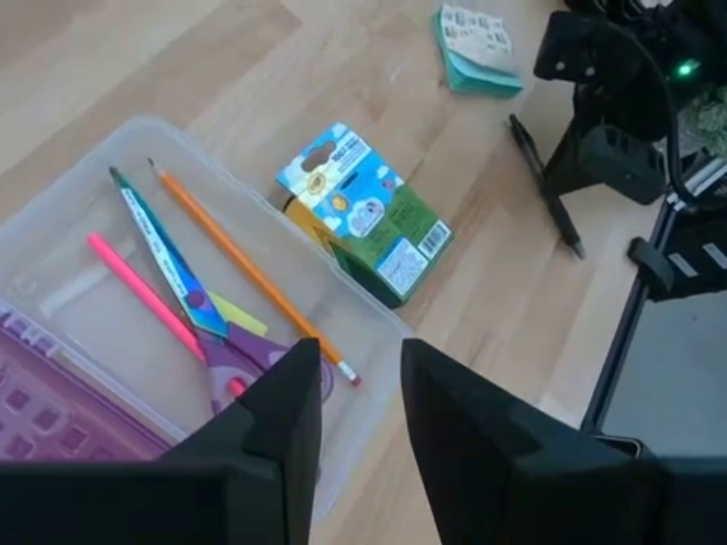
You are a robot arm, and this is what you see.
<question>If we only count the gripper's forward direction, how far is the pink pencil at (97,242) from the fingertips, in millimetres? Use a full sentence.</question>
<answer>The axial distance from the jaws to the pink pencil at (97,242) is 168 millimetres.</answer>
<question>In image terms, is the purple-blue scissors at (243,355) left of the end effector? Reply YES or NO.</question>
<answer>YES.</answer>
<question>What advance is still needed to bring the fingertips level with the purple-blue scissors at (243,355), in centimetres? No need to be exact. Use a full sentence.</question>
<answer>The along-axis distance from the fingertips to the purple-blue scissors at (243,355) works out to 15 centimetres.</answer>
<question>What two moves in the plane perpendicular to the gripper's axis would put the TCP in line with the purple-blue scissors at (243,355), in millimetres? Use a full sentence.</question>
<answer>To center the purple-blue scissors at (243,355) on the tool axis, the gripper moves 53 millimetres left and 79 millimetres down.</answer>
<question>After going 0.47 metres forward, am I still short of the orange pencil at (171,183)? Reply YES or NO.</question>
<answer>NO.</answer>
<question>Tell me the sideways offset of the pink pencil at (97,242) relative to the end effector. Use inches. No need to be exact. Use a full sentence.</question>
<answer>To be in line with the pink pencil at (97,242), the fingertips should slide 5 inches left.</answer>
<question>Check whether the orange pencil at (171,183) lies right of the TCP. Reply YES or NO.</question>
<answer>NO.</answer>
